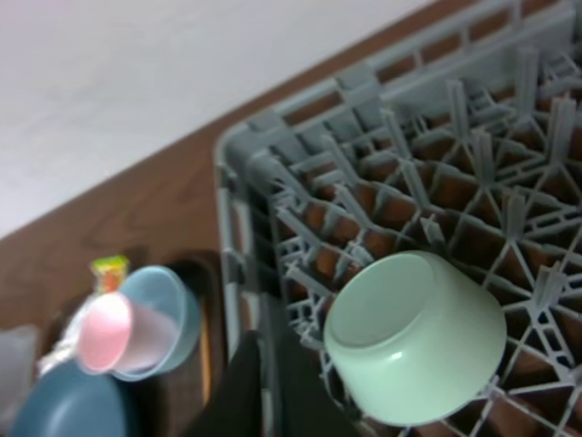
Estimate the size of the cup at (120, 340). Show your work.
Actual size ≈ 9.2 cm
Opposite edges: (83, 322), (161, 360)
Size in the image = √((161 − 83)² + (360 − 322)²) = 87 px
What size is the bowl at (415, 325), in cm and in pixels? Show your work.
Actual size ≈ 10.8 cm
Opposite edges: (360, 408), (461, 273)
Size in the image = √((461 − 360)² + (408 − 273)²) = 169 px
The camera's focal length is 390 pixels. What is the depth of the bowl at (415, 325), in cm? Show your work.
Depth = focal length × actual size / size in the image = 390 × 10.8 / 169 = 24.9 cm
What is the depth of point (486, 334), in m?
0.23
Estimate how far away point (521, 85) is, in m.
0.33
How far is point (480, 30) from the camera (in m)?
0.33
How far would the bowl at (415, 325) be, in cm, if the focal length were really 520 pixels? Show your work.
Depth = focal length × actual size / size in the image = 520 × 10.8 / 169 = 33.2 cm
